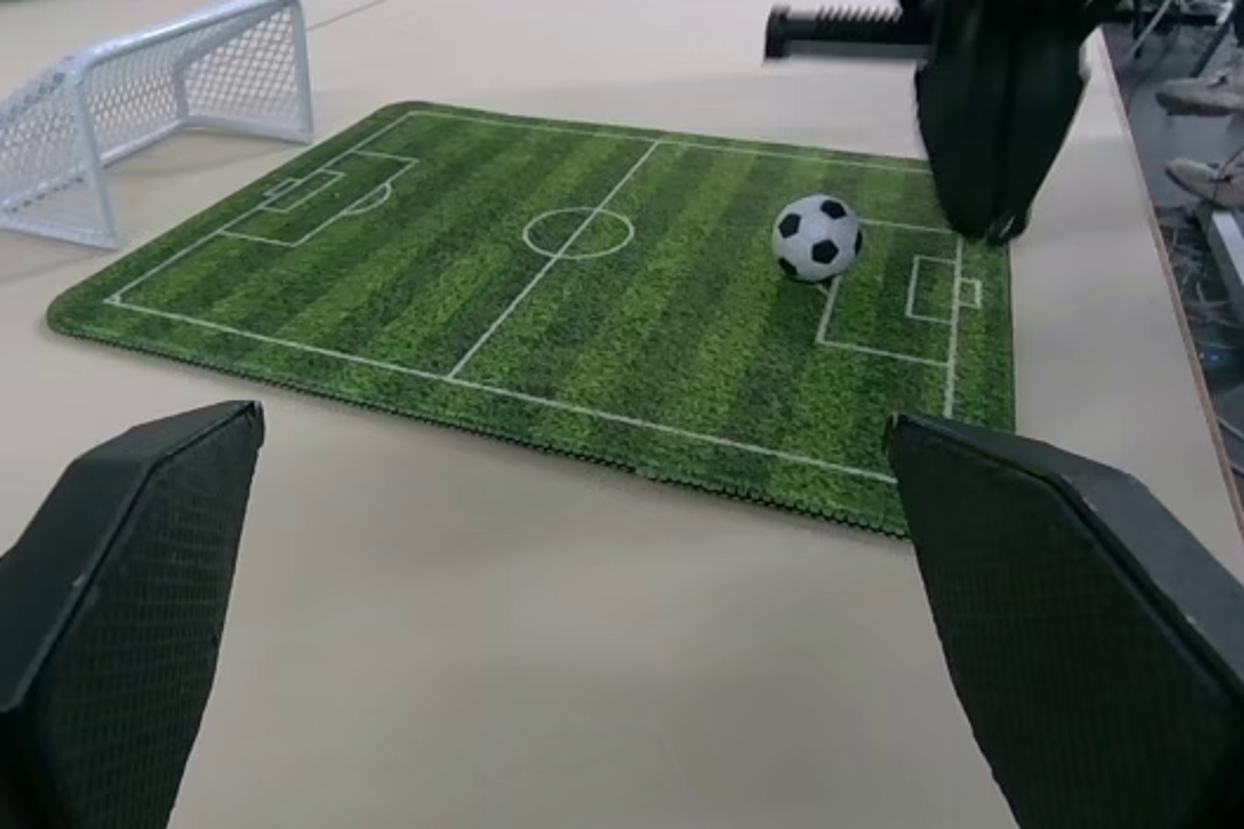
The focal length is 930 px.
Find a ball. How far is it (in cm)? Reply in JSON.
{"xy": [816, 239], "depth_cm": 24.2}
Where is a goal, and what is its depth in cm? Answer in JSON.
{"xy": [144, 109], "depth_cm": 37.8}
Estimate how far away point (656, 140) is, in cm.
34.4
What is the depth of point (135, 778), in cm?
6.8
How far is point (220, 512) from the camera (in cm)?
8.8
